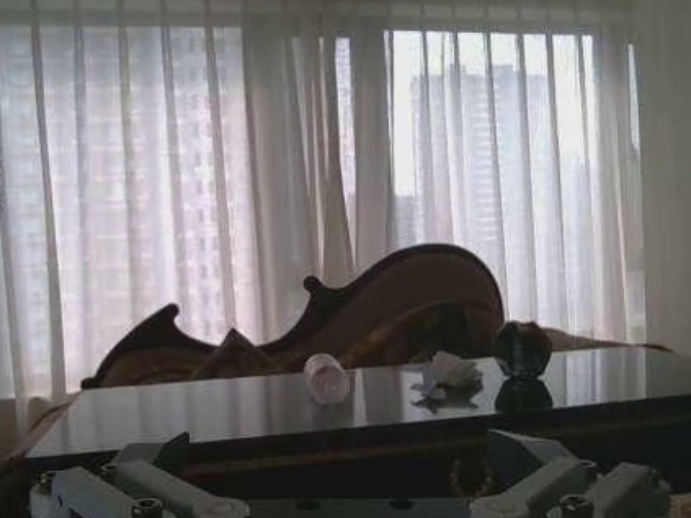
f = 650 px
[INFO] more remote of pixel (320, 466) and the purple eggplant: can't see any purple eggplant
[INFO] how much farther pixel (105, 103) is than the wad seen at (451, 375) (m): 1.82
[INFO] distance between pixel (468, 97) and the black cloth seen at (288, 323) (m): no black cloth in view
